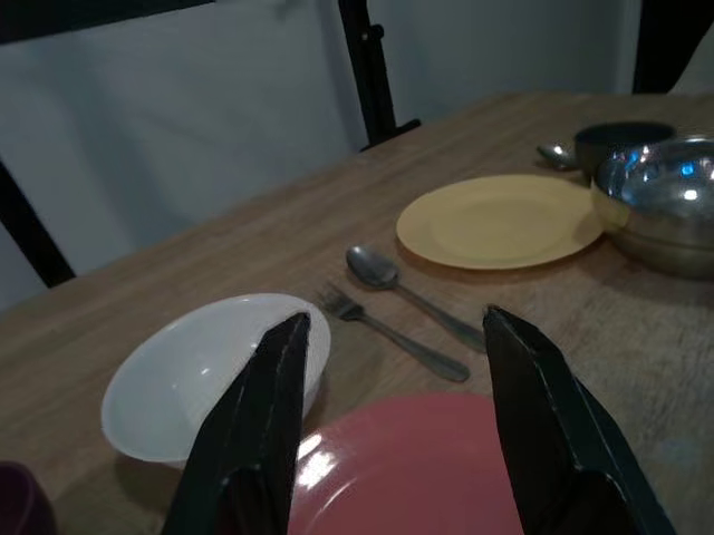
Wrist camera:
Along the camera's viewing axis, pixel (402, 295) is 42.9 cm out.
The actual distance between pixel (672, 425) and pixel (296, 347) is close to 27.3 cm.
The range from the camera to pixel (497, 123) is 81.6 cm.
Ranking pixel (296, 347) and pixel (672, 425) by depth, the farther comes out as pixel (672, 425).
